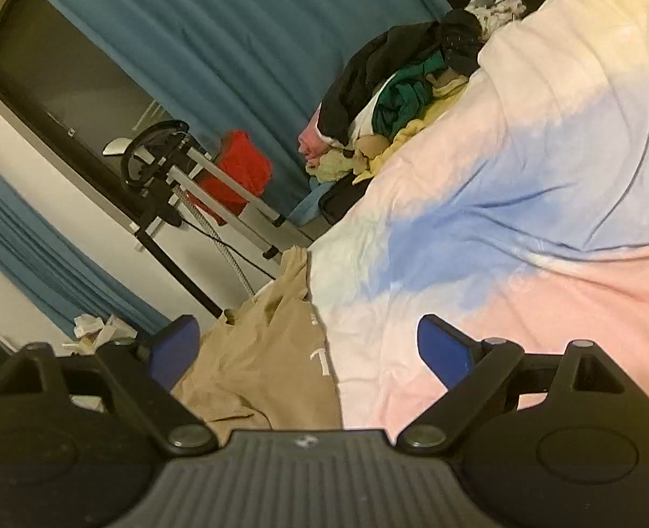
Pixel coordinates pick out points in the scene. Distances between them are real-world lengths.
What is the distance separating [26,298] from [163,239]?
102.5cm

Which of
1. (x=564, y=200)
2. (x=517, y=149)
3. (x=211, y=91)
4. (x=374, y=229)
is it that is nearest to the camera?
(x=564, y=200)

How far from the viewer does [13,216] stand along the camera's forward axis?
1.65m

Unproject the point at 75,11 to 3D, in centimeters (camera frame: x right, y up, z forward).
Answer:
(-102.1, 101.3, 116.2)

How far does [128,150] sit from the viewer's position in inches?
40.44

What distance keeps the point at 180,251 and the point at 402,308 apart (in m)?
1.66

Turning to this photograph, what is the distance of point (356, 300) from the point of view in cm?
47.4

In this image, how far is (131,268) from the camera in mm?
1930

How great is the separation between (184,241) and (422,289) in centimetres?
163.9

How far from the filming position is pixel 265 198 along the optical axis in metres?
1.54

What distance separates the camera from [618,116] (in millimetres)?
282

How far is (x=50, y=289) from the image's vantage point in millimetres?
1858

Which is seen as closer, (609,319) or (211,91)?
(609,319)

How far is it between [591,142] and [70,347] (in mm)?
2243

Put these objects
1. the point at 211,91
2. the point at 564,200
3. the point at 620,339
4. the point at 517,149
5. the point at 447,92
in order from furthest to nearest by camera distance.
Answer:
the point at 211,91 → the point at 447,92 → the point at 517,149 → the point at 564,200 → the point at 620,339

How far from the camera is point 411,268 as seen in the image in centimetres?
43.2

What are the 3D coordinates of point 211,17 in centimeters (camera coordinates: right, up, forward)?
(-43.5, 94.7, 129.6)

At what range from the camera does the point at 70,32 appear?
1419 millimetres

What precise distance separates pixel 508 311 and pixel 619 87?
0.836 feet

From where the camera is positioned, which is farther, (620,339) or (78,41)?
(78,41)

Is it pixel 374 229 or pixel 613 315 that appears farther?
pixel 374 229

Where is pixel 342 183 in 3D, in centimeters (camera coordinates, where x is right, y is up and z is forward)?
(6.0, 26.1, 129.0)

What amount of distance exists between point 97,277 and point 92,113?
847 mm
